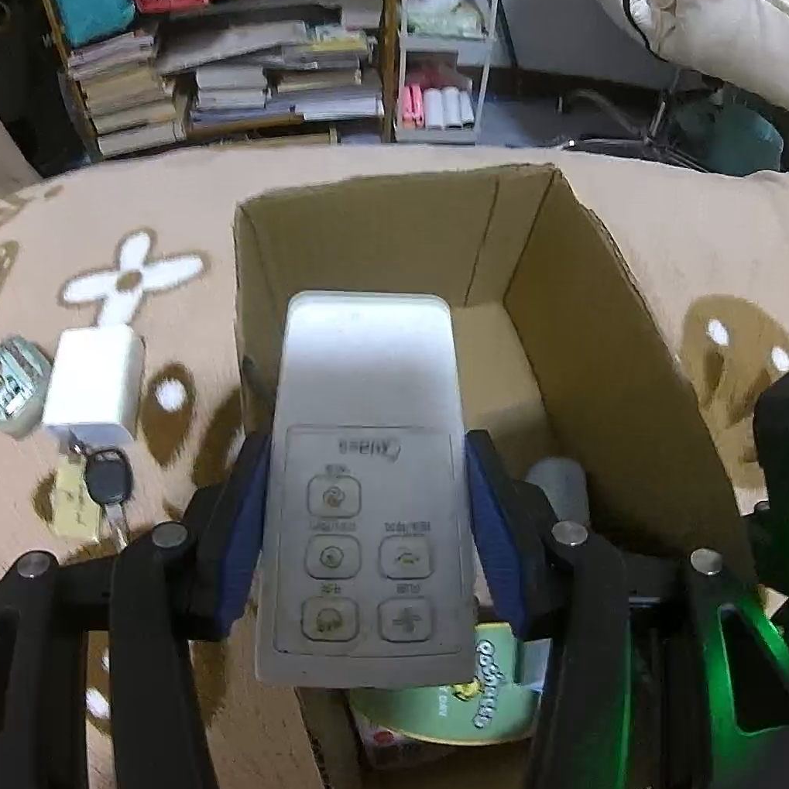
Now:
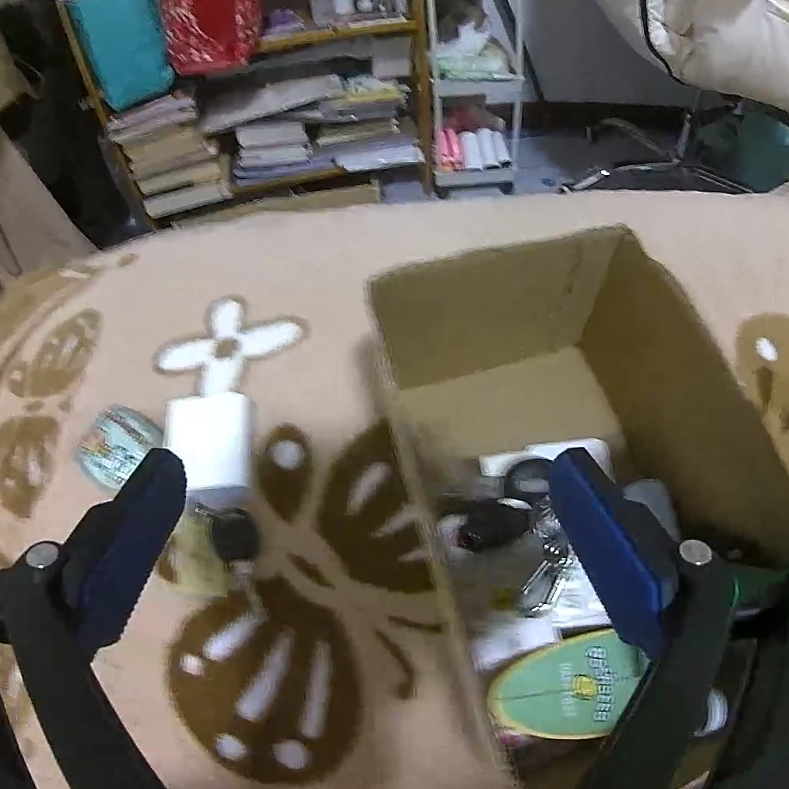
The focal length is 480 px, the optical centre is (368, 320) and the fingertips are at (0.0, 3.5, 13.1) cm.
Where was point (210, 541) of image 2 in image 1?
[85, 481]
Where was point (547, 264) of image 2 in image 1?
[459, 202]
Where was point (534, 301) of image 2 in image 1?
[447, 244]
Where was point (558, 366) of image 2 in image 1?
[475, 321]
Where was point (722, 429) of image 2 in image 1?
[654, 411]
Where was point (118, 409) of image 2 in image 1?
[16, 340]
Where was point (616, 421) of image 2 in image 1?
[535, 388]
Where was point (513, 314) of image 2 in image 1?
[420, 255]
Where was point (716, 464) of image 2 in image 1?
[645, 450]
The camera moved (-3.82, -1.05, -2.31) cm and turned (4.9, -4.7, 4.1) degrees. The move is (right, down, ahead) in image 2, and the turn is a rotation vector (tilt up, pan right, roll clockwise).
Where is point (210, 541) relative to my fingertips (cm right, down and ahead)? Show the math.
Same point in image 1: (85, 481)
Lens distortion: too large to triangulate
Estimated depth ≈ 24.6 cm
Right of the camera ≈ -9.2 cm
Down from the camera ≈ 12.8 cm
From the fingertips = (right, down, depth) - fingertips = (-9.2, 12.8, 24.6) - (0.0, 3.5, 13.1) = (-9.2, 9.3, 11.5) cm
Would the fingertips close on that exact spot? no
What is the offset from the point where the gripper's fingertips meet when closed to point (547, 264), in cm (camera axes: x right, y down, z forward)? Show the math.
Same point in image 1: (459, 202)
Lens distortion: too large to triangulate
Estimated depth ≈ 23.2 cm
Right of the camera ≈ 9.1 cm
Down from the camera ≈ -2.9 cm
From the fingertips = (right, down, depth) - fingertips = (9.1, -2.9, 23.2) - (0.0, 3.5, 13.1) = (9.1, -6.4, 10.1) cm
Would the fingertips close on that exact spot? no
